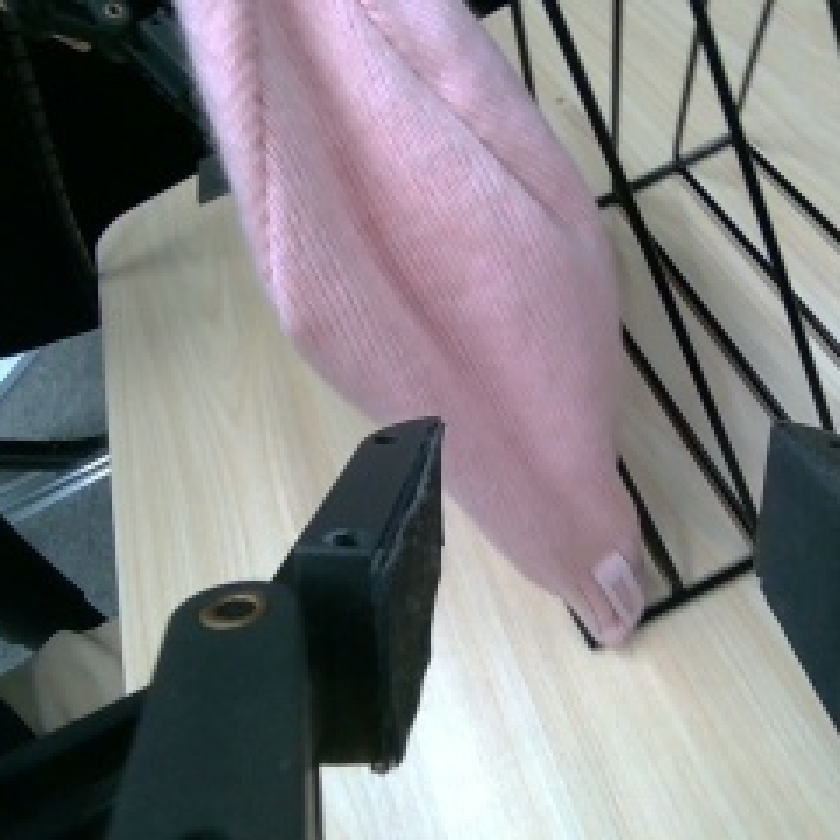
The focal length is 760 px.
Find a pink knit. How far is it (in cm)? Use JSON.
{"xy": [421, 222], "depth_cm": 15.1}
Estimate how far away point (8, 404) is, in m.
1.377
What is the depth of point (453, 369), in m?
0.166
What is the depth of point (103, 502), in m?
1.201
